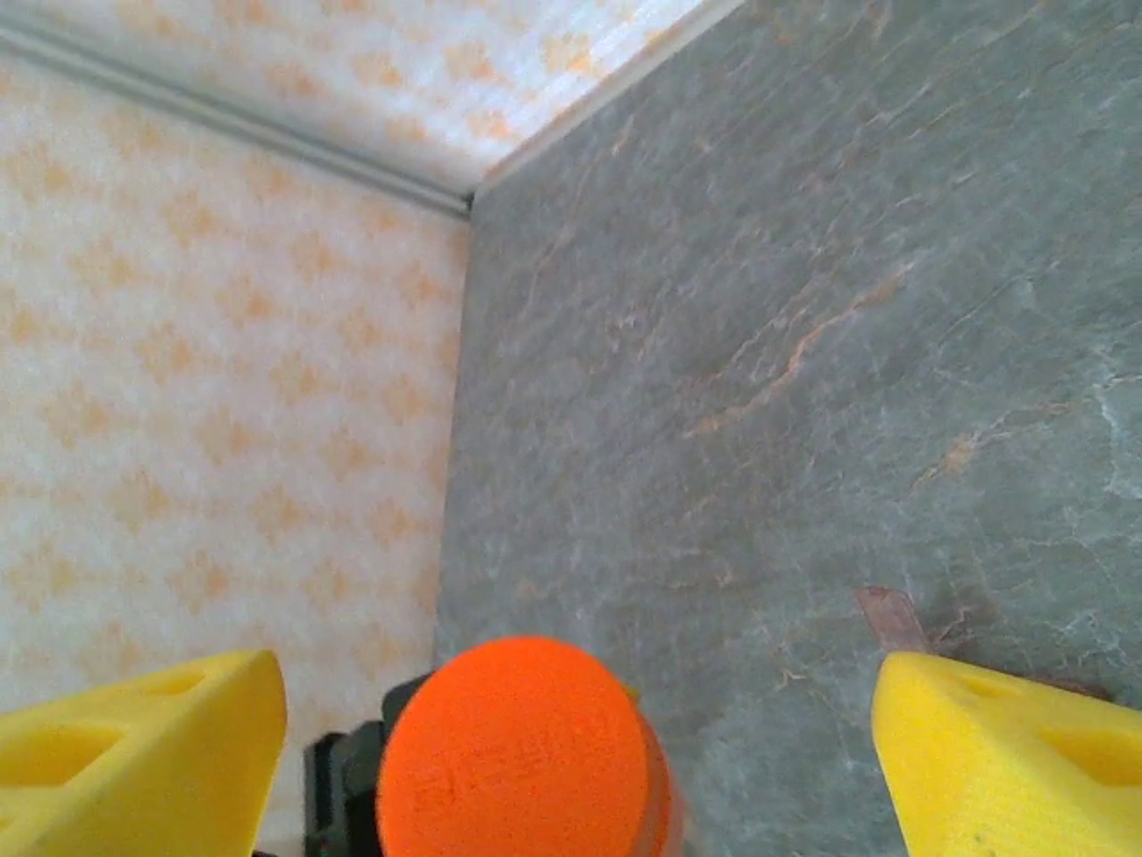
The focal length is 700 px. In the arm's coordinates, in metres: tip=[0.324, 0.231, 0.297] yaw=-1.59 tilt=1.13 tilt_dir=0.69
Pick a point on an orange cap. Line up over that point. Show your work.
Orange cap: at (521, 750)
Spot straight below the gripper: right of the picture
Offset right in the picture ≈ -0.035 m
Offset up in the picture ≈ -0.014 m
Picture right, in the arm's axes = (cos(yaw), sin(yaw)) = (cos(-1.59), sin(-1.59)) = (-0.019, -1.000)
Picture up, in the arm's axes = (-sin(yaw), cos(yaw)) = (1.000, -0.019)
Move = offset right * picture right + offset up * picture up = -0.035 * (-0.019, -1.000) + (-0.014) * (1.000, -0.019) = (-0.013, 0.035) m
New position = tip + move = (0.324, 0.231) + (-0.013, 0.035) = (0.311, 0.266) m
Distance to move = sqrt((-0.013)^2 + 0.035^2) = 0.037 m
Lined up before the move (within 0.02 m)? 0.037 >= 0.02, so no
